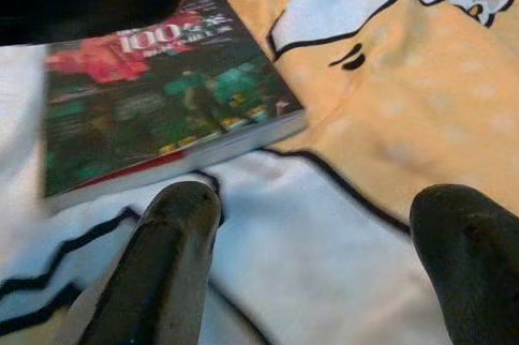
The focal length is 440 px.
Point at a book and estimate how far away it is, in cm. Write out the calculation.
Pixel: (169, 98)
Edges: (44, 133), (262, 50)
Size in the image = √((262 − 44)² + (133 − 50)²) = 233 px
Real size ≈ 13.7 cm
Distance from the camera = focal length × real size ÷ size in the image = 440 × 13.7 ÷ 233 = 25.9 cm
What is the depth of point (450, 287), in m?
0.087
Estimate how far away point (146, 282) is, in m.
0.064
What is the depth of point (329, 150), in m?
0.203
